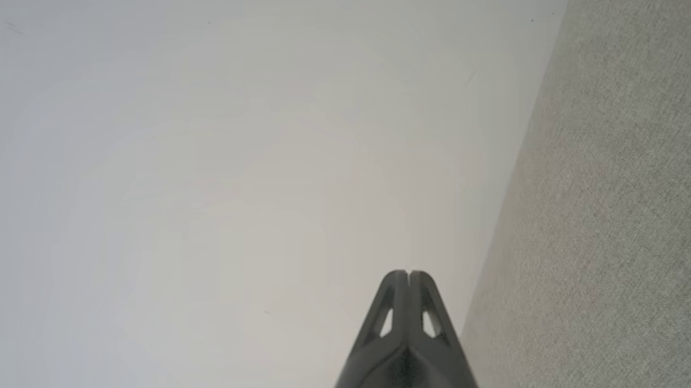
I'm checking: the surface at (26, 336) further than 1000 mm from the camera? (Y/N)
N
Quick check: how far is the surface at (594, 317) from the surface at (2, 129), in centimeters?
68.2 cm or so.
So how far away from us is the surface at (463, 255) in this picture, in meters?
The camera is 0.702 m from the surface at (463, 255).
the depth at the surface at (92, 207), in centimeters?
Roughly 61.9 cm from the viewpoint.
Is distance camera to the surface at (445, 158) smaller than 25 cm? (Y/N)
N
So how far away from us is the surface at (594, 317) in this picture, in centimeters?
Its depth is about 20.6 cm.
